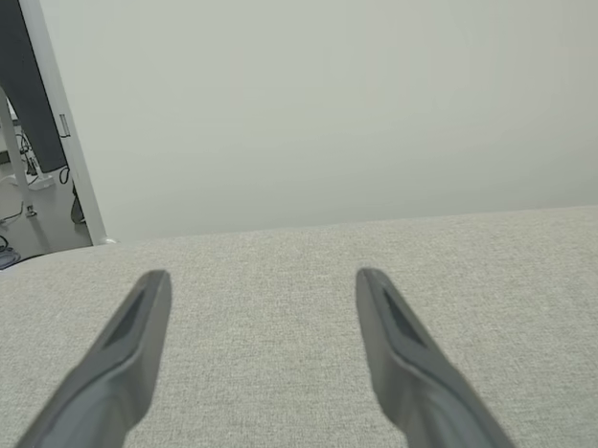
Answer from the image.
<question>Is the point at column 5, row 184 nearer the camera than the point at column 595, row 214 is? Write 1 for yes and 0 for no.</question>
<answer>0</answer>
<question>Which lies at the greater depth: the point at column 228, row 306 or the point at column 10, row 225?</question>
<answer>The point at column 10, row 225 is the farther one.</answer>
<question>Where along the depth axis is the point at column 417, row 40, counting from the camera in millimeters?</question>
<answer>That's 646 millimeters.</answer>
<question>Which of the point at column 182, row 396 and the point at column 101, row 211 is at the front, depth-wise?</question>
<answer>It's the point at column 182, row 396.</answer>
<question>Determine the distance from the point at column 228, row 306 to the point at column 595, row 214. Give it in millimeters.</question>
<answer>~366 millimeters</answer>
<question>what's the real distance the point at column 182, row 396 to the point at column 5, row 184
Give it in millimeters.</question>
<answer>Around 2099 millimeters, point to point.</answer>
